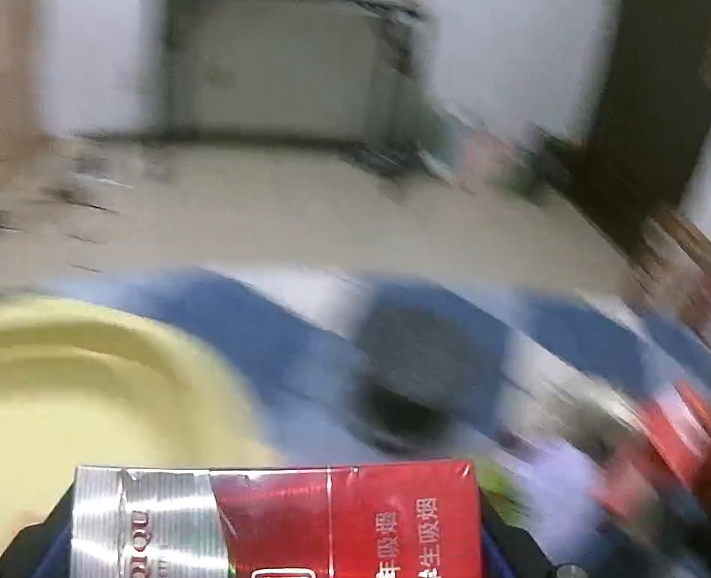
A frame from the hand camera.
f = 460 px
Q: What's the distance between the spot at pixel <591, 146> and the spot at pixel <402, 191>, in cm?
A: approximately 101.0 cm
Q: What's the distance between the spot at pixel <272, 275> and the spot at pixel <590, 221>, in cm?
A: approximately 201.9 cm
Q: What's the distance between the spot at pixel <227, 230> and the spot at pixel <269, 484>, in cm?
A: approximately 123.0 cm
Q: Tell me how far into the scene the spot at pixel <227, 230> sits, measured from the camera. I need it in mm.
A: approximately 1252 mm
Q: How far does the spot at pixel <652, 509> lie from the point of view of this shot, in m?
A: approximately 0.227 m
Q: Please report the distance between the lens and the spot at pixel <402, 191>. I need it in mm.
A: approximately 1701 mm
